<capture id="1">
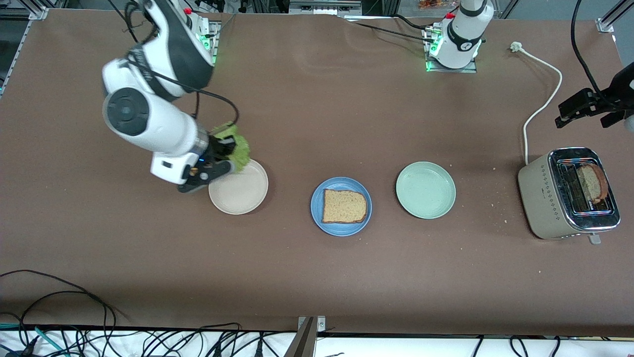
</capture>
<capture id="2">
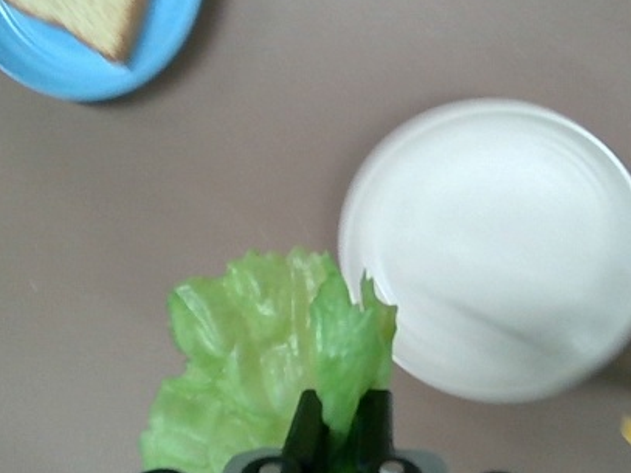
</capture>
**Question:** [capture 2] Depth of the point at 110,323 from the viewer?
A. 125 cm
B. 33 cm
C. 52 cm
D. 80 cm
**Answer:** C

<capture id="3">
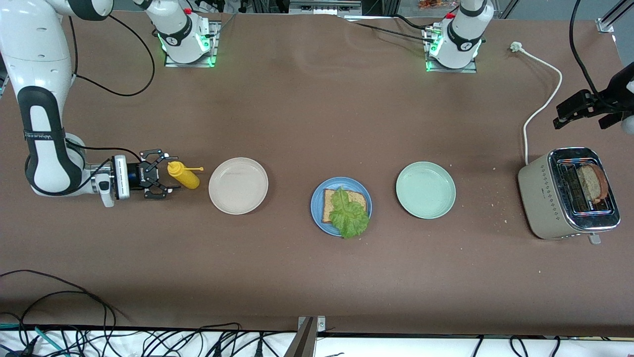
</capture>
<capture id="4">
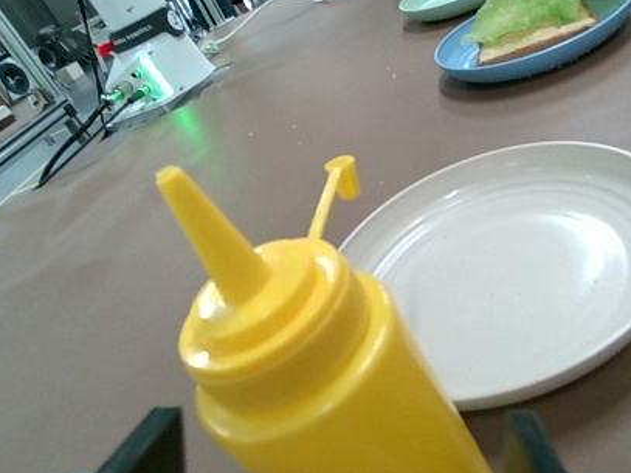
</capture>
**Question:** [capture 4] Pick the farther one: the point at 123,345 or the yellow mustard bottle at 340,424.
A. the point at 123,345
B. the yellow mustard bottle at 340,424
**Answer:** A

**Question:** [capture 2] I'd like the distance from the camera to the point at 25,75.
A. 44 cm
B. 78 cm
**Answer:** A

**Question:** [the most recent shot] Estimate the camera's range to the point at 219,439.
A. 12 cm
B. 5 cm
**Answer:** A

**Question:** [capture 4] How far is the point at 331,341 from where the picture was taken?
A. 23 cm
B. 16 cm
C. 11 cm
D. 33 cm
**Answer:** C

